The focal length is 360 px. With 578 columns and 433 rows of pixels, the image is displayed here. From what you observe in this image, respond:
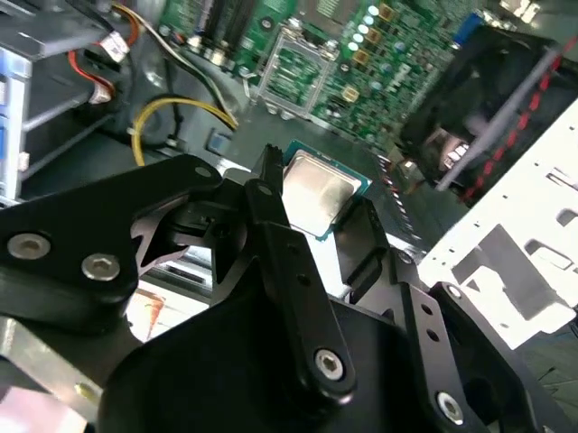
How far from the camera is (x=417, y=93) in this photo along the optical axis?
0.32m

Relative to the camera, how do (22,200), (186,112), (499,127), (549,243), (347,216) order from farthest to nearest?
1. (549,243)
2. (186,112)
3. (22,200)
4. (499,127)
5. (347,216)

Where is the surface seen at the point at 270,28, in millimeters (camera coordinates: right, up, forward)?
(-14, 154, 294)

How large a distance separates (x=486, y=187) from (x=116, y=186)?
19.3cm

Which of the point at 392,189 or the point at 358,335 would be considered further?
the point at 392,189

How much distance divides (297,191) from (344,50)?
0.20 meters

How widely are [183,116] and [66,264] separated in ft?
1.01

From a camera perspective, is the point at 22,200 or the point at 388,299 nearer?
the point at 388,299

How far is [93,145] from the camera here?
331 millimetres

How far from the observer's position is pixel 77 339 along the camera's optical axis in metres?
0.06

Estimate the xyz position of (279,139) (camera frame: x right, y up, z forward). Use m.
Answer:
(-0.006, 0.056, 0.270)

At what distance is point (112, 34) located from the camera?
240 mm

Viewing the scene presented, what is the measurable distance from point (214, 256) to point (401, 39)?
269 mm

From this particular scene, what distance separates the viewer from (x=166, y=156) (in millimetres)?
371

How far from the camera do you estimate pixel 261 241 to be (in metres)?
0.09

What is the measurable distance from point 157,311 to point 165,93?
1.002 ft

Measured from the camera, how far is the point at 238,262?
0.10m

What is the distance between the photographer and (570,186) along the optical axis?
0.36 metres

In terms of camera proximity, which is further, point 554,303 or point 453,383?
point 554,303

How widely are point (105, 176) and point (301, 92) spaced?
19.0 cm

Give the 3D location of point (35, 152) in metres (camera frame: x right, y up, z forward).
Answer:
(-0.165, 0.040, 0.231)

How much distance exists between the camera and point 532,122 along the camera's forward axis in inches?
7.18

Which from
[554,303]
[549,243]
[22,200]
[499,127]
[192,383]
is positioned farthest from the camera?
[549,243]
